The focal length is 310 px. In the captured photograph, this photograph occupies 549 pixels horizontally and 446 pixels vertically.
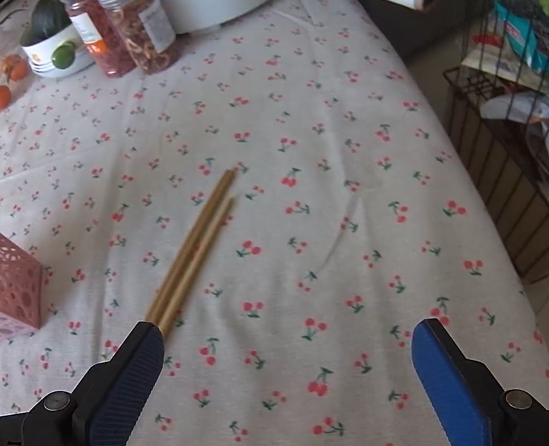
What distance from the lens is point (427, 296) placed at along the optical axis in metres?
0.217

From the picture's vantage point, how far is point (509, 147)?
37.6 cm

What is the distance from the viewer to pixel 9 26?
403 millimetres

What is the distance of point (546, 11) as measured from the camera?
13.9 centimetres

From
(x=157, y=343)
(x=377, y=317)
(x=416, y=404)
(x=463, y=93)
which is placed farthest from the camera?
(x=463, y=93)

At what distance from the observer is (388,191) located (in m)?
0.262

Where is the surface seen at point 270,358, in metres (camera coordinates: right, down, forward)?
(-0.003, 0.085, 0.222)

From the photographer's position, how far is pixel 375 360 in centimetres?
20.5

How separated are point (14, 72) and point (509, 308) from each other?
2.310 feet

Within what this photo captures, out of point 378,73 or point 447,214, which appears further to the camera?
point 378,73

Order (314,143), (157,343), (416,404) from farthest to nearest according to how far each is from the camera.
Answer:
(314,143), (416,404), (157,343)

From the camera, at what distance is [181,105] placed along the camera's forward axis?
354 millimetres

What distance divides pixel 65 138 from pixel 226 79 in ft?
0.663

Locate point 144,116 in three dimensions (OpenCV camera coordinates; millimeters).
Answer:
(-138, -111, 359)

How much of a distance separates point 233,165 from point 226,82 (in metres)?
0.112

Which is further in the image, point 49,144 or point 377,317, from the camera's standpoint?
point 49,144

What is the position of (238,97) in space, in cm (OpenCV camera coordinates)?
(-3.6, -12.2, 34.3)

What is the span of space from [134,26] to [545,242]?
0.538 m

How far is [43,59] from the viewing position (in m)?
0.391

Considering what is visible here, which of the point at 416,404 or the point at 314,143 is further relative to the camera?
the point at 314,143

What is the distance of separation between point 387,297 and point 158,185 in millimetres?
210

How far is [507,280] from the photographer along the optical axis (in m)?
0.211

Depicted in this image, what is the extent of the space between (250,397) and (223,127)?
0.755 feet
